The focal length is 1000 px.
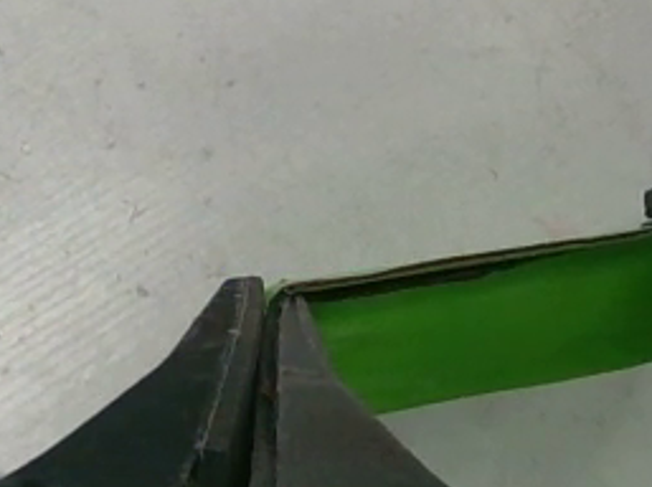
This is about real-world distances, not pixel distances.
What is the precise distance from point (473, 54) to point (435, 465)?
112 millimetres

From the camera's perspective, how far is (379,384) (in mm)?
158

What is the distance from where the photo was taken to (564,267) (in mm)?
162

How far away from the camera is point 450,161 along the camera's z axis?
0.271 meters

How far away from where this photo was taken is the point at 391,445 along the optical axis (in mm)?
88

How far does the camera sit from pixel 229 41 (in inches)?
10.47

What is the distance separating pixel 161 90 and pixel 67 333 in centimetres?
6.7

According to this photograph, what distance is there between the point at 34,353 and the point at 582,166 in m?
0.154

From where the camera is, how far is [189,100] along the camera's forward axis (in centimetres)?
26.1

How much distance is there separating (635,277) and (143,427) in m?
0.101

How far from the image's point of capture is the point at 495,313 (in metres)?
0.159

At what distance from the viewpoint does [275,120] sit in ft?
0.867

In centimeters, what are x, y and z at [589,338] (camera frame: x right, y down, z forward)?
(4.3, 1.5, 16.5)

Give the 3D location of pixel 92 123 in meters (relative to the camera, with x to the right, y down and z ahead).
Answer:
(-0.060, -0.031, 0.255)

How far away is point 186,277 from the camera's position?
253mm

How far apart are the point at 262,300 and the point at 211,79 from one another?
13.8 cm

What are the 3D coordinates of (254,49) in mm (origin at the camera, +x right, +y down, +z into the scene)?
(-19, -52, 267)

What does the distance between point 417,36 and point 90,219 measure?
0.336 ft
